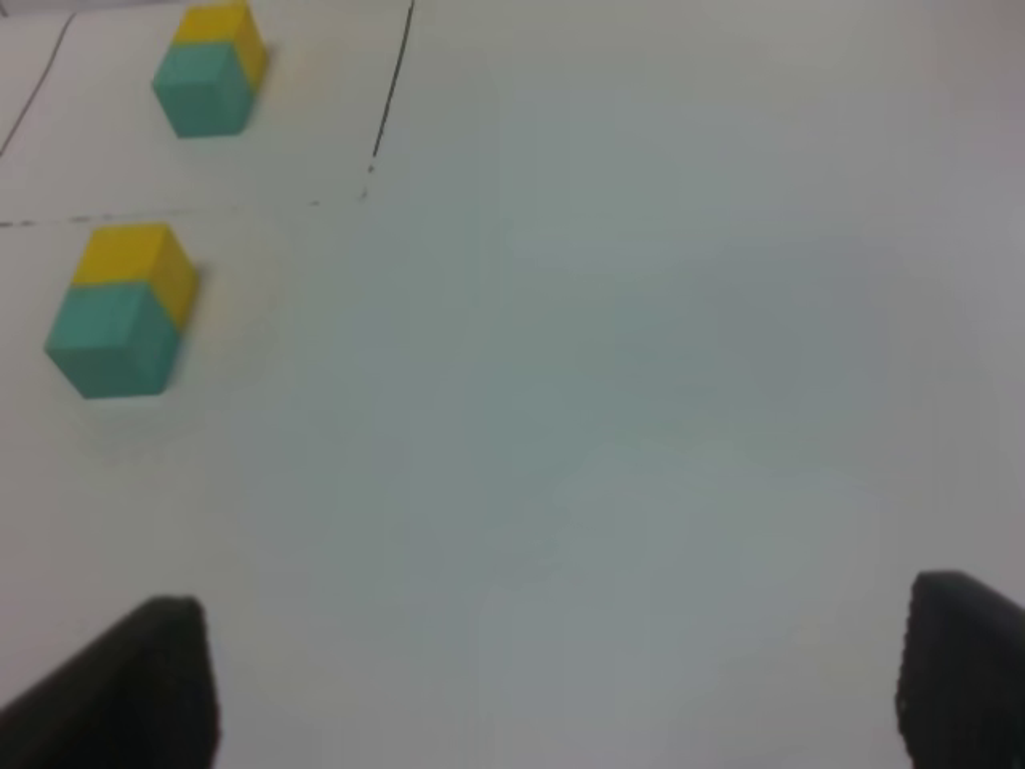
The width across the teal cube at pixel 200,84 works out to 0.06 m.
